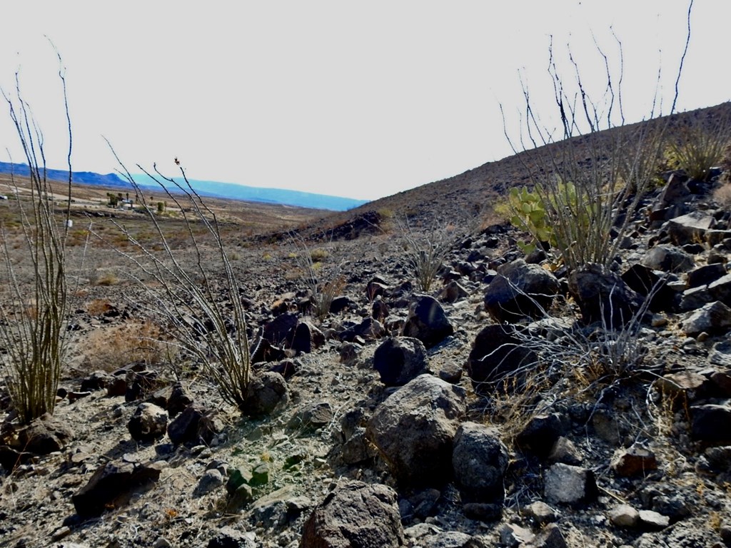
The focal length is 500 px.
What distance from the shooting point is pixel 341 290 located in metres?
6.52

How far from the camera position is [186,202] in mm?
60375

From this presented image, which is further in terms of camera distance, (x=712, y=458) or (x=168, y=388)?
(x=168, y=388)

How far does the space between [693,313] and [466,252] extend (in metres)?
5.01

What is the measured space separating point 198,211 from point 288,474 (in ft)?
4.78

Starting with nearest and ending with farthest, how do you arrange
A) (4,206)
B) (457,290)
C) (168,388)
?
(168,388) → (457,290) → (4,206)

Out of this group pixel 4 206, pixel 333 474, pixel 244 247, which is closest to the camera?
pixel 333 474

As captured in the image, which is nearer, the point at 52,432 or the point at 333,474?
the point at 333,474

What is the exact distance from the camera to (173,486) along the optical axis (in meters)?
2.09

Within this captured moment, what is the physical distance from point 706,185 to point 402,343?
5.15 metres

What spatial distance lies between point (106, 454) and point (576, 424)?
7.42ft

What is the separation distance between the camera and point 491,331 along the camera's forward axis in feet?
7.95

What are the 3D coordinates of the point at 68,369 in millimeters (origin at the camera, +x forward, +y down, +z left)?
(4375, 839, 2613)

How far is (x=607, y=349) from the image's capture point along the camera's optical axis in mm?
2029

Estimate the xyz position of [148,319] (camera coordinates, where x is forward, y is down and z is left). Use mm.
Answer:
(5160, 471, 2258)

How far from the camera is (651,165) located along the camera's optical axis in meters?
3.15

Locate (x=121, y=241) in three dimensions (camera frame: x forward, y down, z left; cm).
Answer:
(2094, -137, 1031)

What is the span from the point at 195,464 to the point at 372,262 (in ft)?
22.3

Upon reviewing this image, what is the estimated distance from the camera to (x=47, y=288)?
118 inches

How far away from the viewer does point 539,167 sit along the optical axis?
334cm

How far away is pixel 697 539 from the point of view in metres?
1.28

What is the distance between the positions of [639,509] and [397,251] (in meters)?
8.28

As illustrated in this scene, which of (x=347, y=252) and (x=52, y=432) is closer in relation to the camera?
(x=52, y=432)
